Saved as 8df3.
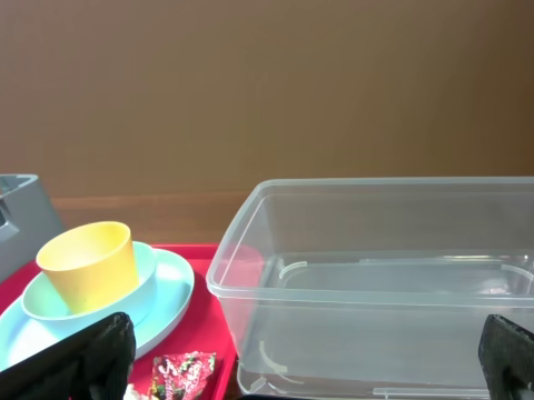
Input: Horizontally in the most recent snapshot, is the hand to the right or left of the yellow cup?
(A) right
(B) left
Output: (A)
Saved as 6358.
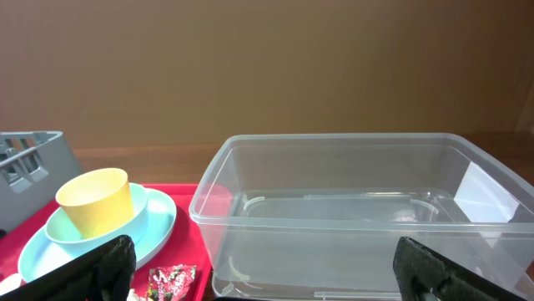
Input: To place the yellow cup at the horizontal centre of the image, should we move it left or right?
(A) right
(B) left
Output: (A)
